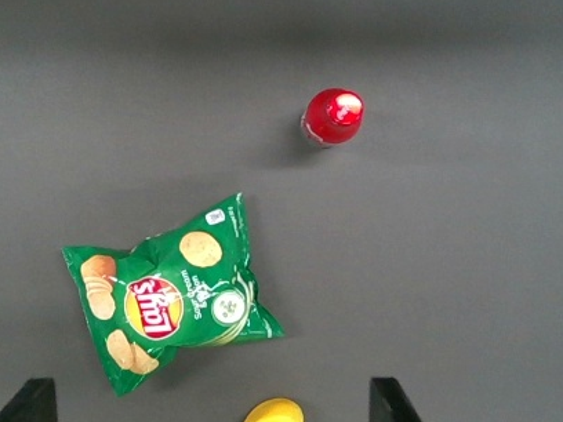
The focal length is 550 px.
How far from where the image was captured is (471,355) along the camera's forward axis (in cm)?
64.0

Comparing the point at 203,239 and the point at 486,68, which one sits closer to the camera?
the point at 203,239

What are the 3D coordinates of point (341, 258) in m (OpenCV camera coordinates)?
(0.066, 0.053, 0.616)

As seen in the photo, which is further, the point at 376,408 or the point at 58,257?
the point at 58,257

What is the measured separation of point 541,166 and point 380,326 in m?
0.250

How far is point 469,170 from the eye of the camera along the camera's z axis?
2.030ft

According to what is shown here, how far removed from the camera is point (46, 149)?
22.80 inches

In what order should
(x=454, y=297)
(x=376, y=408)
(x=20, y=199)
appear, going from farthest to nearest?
(x=454, y=297), (x=20, y=199), (x=376, y=408)

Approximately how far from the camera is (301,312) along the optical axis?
0.617 m

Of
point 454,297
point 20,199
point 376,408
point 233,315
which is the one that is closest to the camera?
point 376,408

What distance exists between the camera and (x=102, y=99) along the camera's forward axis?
580 mm

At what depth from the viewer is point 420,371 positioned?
0.640 metres

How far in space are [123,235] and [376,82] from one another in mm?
324

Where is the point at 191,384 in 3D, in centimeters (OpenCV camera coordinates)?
(-10.2, 19.5, 61.4)

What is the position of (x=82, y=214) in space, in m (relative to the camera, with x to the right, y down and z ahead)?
(-0.219, 0.004, 0.588)

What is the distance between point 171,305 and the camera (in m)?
0.522

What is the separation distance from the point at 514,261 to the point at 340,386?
0.787 ft

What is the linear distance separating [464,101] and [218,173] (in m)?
0.280

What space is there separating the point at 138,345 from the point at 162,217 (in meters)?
0.141

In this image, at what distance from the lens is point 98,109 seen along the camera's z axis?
0.581 metres

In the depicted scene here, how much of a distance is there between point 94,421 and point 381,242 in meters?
0.381

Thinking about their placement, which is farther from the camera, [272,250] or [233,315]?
[272,250]

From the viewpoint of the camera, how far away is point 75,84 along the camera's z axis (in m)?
0.577
